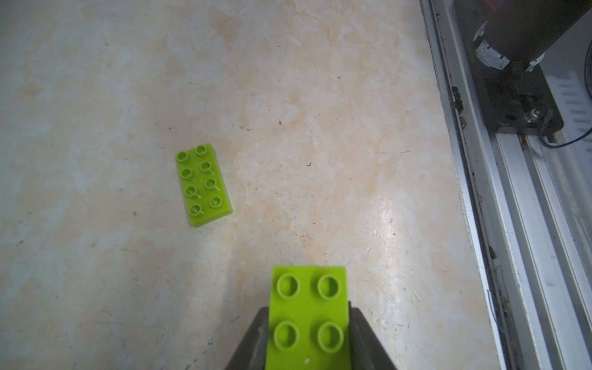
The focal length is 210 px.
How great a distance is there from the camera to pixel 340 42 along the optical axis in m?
0.241

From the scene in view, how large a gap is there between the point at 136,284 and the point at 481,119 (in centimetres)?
33.6

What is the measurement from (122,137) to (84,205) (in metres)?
0.062

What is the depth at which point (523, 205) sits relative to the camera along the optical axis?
0.599 feet

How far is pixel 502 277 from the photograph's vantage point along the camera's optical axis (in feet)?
0.529

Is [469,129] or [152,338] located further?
[469,129]

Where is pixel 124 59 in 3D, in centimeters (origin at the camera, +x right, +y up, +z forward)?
(-18.9, 13.5, 21.8)

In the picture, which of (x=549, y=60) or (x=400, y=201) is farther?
(x=549, y=60)

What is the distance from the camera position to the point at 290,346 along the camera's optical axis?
0.243 ft

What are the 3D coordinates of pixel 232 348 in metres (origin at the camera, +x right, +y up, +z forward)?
(-0.047, -0.095, 0.137)

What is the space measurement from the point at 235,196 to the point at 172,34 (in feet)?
0.664

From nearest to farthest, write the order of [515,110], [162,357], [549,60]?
[162,357]
[515,110]
[549,60]

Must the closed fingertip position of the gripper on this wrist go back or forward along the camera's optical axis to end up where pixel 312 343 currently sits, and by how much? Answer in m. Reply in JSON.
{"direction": "back", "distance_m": 0.020}

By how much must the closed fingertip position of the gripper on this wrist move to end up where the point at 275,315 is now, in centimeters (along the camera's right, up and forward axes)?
(-1.1, 0.7, -1.5)

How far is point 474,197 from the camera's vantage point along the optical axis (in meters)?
0.185

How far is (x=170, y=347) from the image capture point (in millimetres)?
136

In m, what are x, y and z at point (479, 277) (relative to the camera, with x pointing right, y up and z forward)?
(0.138, -0.059, 0.162)

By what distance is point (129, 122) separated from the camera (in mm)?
193

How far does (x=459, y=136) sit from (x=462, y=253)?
0.111m

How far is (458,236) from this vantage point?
6.75 inches

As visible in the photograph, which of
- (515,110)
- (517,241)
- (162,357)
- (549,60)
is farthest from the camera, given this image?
(549,60)

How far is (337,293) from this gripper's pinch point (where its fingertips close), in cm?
2.4

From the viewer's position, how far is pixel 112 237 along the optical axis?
15.8 centimetres

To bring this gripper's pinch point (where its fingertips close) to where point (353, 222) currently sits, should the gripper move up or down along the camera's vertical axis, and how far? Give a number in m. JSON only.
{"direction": "up", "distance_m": 0.030}

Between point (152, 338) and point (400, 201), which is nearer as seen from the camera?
point (152, 338)

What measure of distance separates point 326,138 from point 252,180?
0.260 ft

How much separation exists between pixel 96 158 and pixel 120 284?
0.107 m
